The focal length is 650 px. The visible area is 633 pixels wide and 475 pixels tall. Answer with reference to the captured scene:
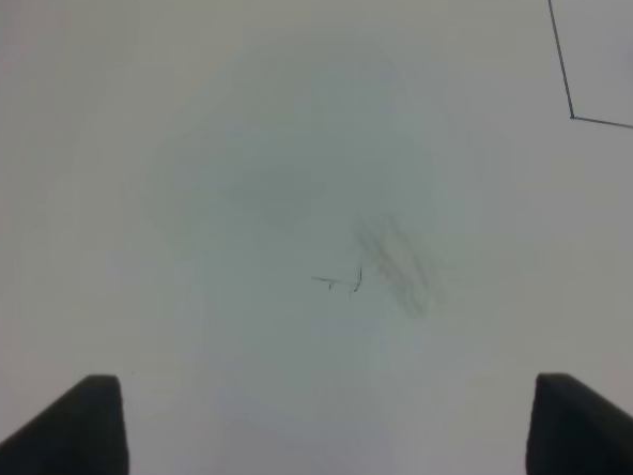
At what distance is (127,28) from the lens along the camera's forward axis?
51.8 centimetres

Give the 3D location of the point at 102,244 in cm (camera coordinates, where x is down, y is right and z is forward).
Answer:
(0.4, -12.9, 39.3)

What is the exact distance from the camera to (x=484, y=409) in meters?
0.356

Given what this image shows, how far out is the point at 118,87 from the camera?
1.563 feet

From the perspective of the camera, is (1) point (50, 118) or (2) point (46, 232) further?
(1) point (50, 118)

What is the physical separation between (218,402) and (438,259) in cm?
16.6

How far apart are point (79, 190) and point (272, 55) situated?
0.197 meters

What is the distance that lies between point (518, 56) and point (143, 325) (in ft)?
1.290

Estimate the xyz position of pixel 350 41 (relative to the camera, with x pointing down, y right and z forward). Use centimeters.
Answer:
(-16.5, 2.8, 54.7)

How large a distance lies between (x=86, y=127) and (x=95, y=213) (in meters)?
0.077

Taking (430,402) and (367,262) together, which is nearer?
(430,402)

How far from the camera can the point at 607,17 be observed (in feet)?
2.029

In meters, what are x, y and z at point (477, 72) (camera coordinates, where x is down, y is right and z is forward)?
(-0.137, 0.133, 0.542)

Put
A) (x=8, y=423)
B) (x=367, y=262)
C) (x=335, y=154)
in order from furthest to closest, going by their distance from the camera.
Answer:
(x=335, y=154) > (x=367, y=262) > (x=8, y=423)

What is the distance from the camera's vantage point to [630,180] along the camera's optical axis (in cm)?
48.3

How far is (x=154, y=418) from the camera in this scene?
33.1 cm

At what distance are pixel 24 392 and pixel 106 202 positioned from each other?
0.129 meters

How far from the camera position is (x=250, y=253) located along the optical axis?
1.318ft

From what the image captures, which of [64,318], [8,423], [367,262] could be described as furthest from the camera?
[367,262]

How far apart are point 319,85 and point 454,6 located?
180 millimetres

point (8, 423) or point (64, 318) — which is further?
point (64, 318)

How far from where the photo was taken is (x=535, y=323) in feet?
1.294

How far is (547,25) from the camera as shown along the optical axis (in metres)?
0.598
